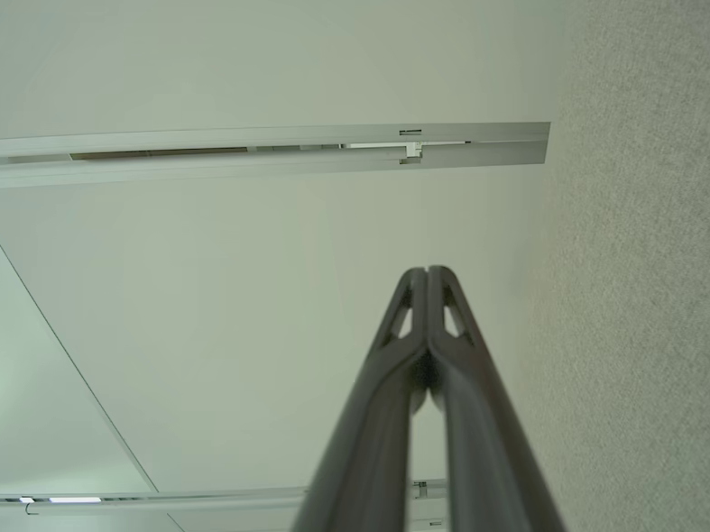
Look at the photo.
Estimate the camera's range to the spot at <659, 330>. Use centimetres. Tell me briefly.
Maybe 20.7 centimeters.

Camera-wise, the spot at <539, 87> or the spot at <280, 317>, which is closer? Tell me briefly.
The spot at <539, 87> is nearer.

Give me the range from the camera to the spot at <330, 361>. Use centimetres. Tell me briefly.
Its depth is about 105.1 centimeters.

How far is the spot at <539, 87> from the spot at <520, 153>, in centimetres? Tell me briefly.
Looks like 11.3 centimeters.

how far is it the spot at <235, 283> to the spot at <330, 361>
Use centimetres. Tell me briefly.
They're about 28.3 centimeters apart.

How far off is the spot at <659, 330> from the spot at <181, 296>, in centimetres? Tell me briefly.
My estimate is 91.1 centimeters.

At what distance from the camera does the spot at <520, 153> appear, in centimetres? Tell me briefly.
Somewhere near 71.2 centimeters.

What's the camera's distance to the spot at <181, 296>, in centimetres? Tell me briefly.
I'd say 96.8 centimeters.

